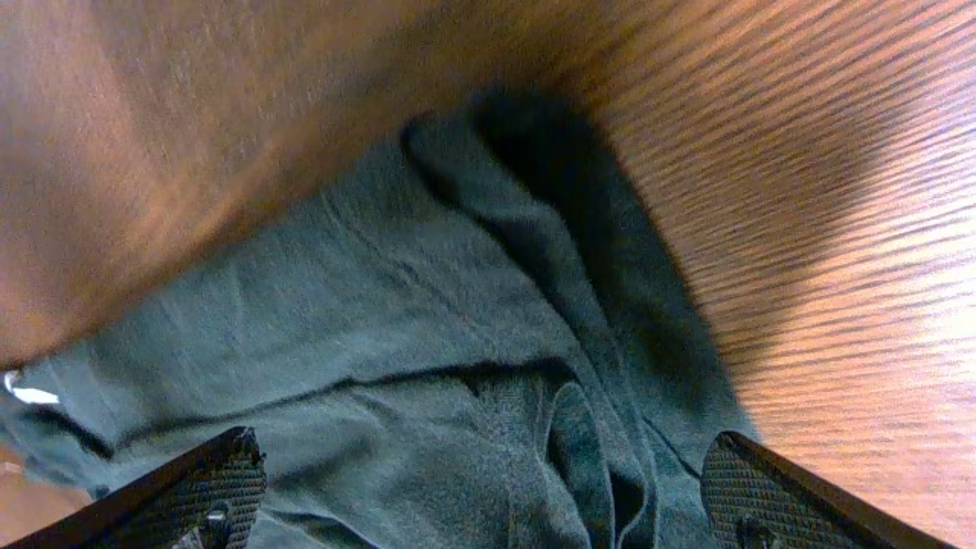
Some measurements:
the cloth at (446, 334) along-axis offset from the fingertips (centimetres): 4
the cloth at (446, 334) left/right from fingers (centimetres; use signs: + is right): -1
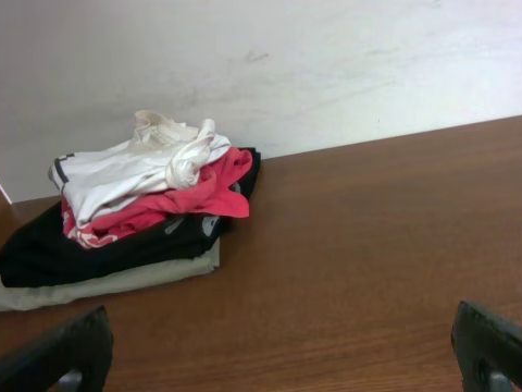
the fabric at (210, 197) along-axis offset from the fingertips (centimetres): 29
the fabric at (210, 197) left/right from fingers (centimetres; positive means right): -9
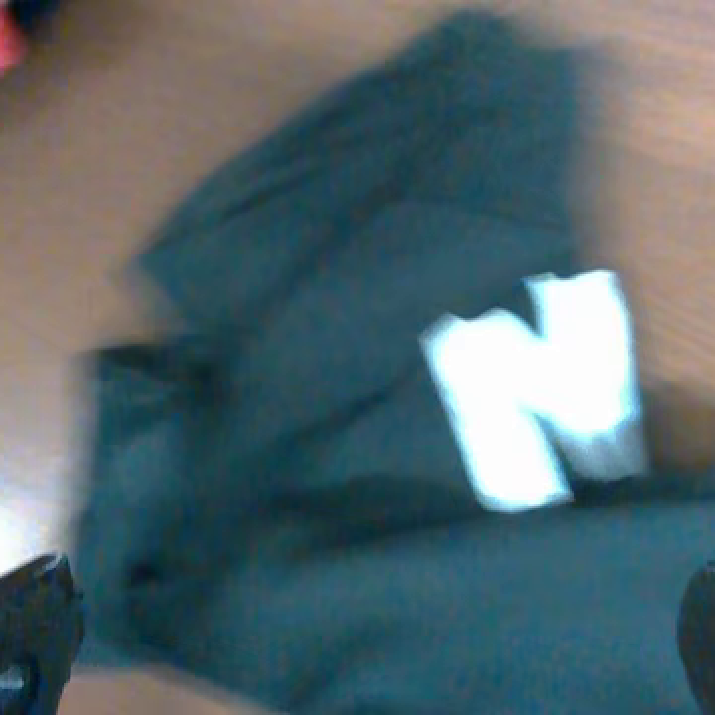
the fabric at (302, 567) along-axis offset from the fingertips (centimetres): 12
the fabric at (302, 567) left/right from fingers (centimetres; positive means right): -3
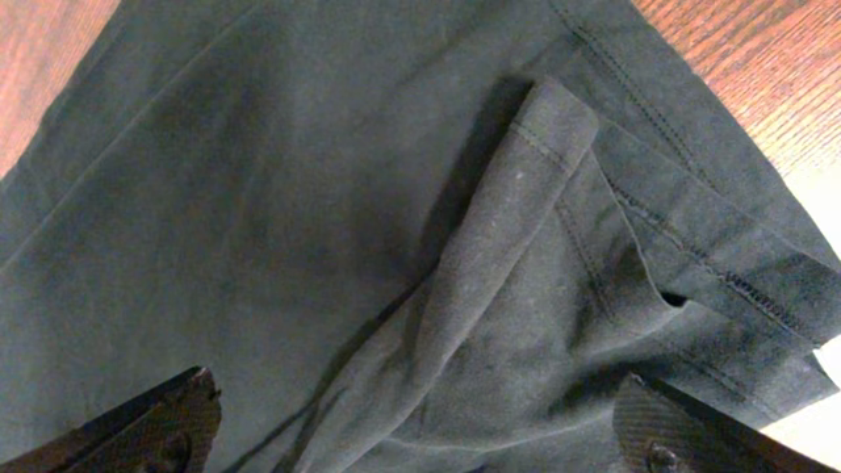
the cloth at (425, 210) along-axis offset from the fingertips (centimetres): 13
